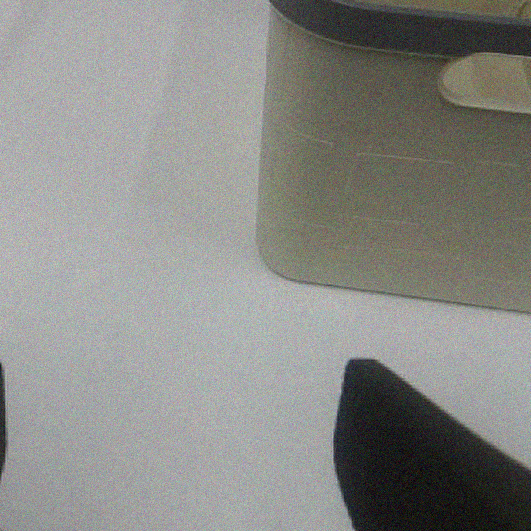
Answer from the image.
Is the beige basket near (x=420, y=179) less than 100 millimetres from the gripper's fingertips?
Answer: No
